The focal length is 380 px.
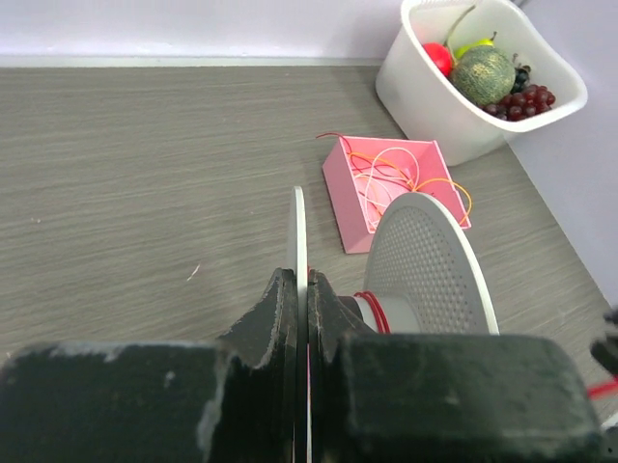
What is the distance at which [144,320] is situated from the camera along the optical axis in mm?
405

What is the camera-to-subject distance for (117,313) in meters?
0.399

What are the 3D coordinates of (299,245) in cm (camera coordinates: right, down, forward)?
(-0.4, 0.4, 13.7)

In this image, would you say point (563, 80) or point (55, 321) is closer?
point (55, 321)

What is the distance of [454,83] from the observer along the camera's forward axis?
0.700 meters

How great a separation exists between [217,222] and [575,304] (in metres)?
0.610

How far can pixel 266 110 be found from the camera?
595 millimetres

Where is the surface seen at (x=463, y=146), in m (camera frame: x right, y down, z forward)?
(0.250, -0.142, 0.612)

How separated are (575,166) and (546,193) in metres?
0.069

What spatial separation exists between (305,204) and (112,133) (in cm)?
27.1

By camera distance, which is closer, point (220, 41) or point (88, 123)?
point (88, 123)

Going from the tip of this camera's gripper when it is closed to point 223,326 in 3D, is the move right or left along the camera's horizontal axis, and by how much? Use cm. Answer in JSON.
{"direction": "left", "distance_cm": 9.5}

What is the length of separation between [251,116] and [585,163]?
24.41 inches

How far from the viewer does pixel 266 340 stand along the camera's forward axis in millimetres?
80

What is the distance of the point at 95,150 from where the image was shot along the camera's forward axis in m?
0.470

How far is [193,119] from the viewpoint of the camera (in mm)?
541

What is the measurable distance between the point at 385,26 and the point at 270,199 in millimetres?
436

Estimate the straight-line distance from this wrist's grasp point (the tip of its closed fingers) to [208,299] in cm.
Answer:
31.5

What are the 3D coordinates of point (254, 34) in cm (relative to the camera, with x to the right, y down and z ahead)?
(-9.1, -32.8, 62.0)

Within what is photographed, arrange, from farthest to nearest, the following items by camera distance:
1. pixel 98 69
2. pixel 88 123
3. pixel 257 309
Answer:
pixel 98 69
pixel 88 123
pixel 257 309

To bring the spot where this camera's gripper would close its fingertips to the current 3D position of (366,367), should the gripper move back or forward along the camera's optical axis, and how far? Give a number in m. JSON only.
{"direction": "back", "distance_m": 0.116}

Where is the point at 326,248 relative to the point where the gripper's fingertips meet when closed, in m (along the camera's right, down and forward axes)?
(0.027, 0.002, 0.372)

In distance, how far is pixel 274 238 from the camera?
0.501m

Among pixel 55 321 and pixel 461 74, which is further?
pixel 461 74

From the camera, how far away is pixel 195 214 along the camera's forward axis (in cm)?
47.8

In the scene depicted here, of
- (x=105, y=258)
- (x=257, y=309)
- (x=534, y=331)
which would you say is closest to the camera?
(x=257, y=309)

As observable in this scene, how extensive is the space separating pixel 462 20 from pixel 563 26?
0.183 metres
